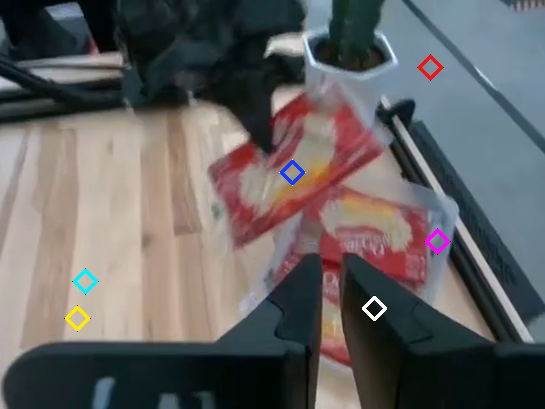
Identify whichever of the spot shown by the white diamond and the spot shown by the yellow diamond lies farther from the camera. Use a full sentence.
Comparing the spot shown by the yellow diamond and the spot shown by the white diamond, the more distant object is the spot shown by the yellow diamond.

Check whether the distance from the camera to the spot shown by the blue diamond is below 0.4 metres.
yep

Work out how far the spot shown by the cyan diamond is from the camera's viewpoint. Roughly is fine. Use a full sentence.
The spot shown by the cyan diamond appears at a camera distance of 0.48 metres.

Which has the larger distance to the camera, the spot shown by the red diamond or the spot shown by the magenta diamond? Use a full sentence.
Of the spot shown by the red diamond and the spot shown by the magenta diamond, the more distant from the viewpoint is the spot shown by the red diamond.

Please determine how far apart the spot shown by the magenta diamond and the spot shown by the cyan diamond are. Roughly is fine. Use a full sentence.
The 3D distance between the spot shown by the magenta diamond and the spot shown by the cyan diamond comes to 0.44 metres.

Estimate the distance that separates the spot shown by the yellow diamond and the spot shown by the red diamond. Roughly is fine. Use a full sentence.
The estimated distance from the spot shown by the red diamond to the spot shown by the yellow diamond is 2.65 metres.

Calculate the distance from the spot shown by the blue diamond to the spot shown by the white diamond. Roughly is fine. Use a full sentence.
In the real scene, the spot shown by the blue diamond and the spot shown by the white diamond are separated by 0.27 metres, point to point.

